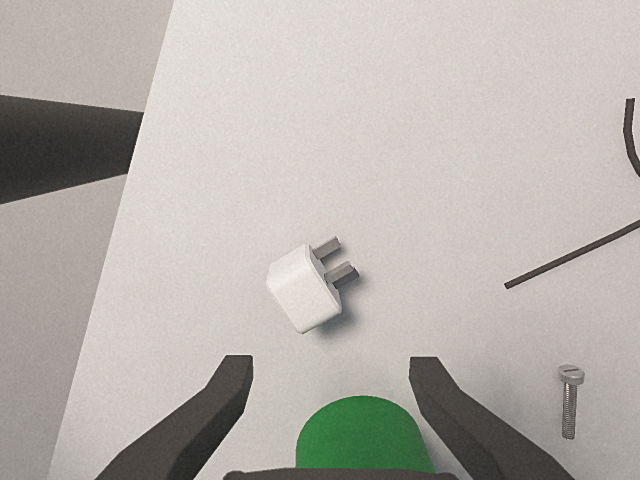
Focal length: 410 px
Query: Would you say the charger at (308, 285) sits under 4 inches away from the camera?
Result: No
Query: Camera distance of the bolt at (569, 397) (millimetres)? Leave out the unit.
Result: 278
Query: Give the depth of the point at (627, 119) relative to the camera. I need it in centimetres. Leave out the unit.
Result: 23.9
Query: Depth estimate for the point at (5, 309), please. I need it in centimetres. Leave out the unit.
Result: 99.0
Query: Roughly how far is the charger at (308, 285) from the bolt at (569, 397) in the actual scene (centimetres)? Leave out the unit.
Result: 20.1
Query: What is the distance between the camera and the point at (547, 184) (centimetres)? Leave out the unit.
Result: 25.0
